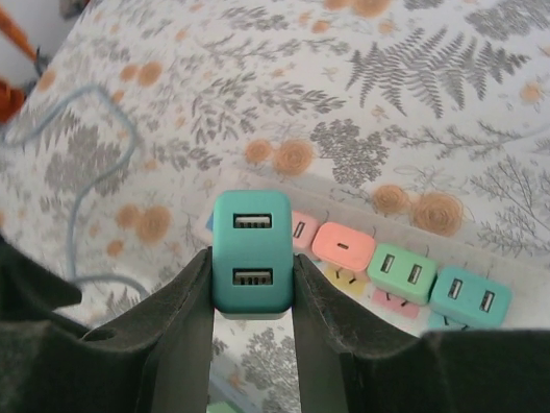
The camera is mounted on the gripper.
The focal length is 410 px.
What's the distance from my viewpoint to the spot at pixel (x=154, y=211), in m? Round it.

0.46 m

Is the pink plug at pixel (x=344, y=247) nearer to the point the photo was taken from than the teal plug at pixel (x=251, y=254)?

No

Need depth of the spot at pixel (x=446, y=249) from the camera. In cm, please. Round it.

30 cm

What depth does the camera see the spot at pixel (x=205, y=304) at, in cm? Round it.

9 cm

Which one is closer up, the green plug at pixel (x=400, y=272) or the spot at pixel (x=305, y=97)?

The green plug at pixel (x=400, y=272)

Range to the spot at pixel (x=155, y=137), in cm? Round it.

50 cm

